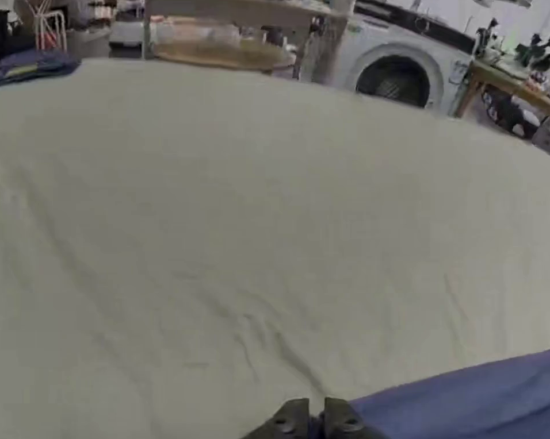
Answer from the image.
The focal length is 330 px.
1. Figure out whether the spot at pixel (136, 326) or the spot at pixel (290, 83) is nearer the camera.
The spot at pixel (136, 326).
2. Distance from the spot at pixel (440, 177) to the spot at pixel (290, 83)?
463 mm.
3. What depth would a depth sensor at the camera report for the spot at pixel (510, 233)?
455 mm.
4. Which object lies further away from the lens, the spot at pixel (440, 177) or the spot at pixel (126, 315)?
The spot at pixel (440, 177).
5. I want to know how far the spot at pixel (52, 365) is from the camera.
201 mm.
